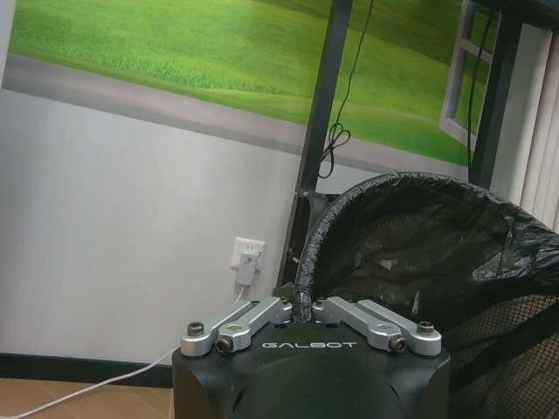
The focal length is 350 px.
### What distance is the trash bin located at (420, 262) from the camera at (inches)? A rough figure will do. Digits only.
10

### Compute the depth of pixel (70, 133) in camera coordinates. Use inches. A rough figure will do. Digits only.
33

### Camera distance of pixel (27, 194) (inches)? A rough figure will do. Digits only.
33

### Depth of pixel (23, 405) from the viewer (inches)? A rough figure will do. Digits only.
30

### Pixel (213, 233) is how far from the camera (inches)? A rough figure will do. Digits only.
37

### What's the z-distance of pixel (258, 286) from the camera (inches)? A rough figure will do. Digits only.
38

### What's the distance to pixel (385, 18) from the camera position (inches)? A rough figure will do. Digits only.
39

